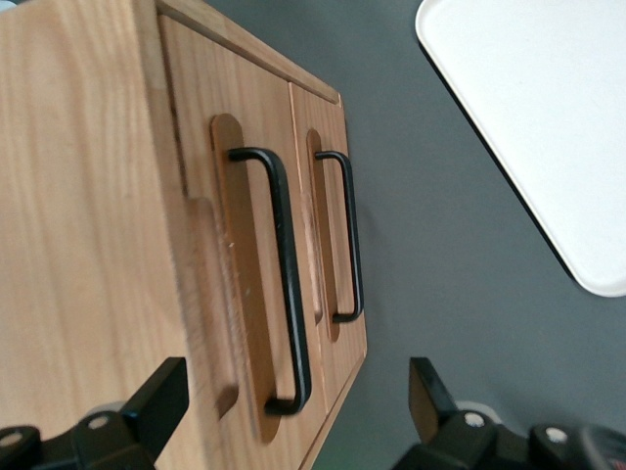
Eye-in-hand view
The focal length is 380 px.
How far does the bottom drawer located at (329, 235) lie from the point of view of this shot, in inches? 14.8 in.
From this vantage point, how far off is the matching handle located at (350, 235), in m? 0.368 m.
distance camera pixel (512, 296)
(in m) 0.444 m.
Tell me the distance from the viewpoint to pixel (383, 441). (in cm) 53.5 cm.
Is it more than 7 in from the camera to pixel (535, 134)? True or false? True.
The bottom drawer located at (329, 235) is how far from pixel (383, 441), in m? 0.344 m.
